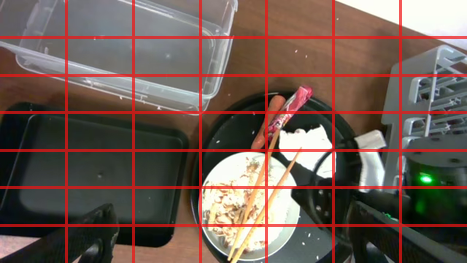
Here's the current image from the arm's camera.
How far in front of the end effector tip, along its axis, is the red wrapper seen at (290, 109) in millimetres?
354 mm
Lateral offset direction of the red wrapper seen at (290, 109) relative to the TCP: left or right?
right
